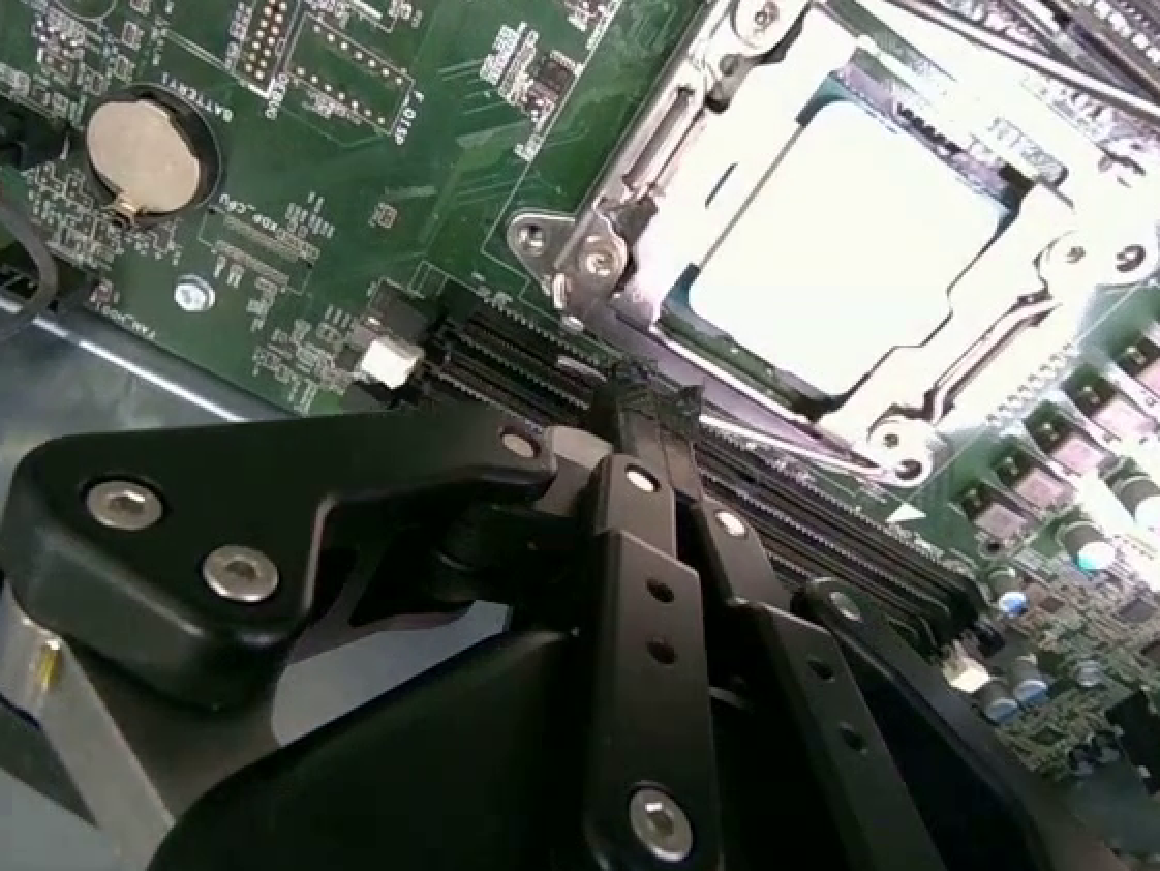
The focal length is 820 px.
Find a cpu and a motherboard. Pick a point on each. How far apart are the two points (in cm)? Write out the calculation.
Cpu: at (865, 218), depth ≈ 13.9 cm
Motherboard: at (371, 174), depth ≈ 14.9 cm
Difference across the image ≈ 8.7 cm
Depth difference = 14.9 - 13.9 = 1.0 cm
Total distance = √(difference across the image² + depth difference²) = √(8.7² + 1.0²) = 8.8 cm
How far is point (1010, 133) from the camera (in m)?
0.14
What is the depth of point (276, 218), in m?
0.15
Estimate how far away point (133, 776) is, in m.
0.07
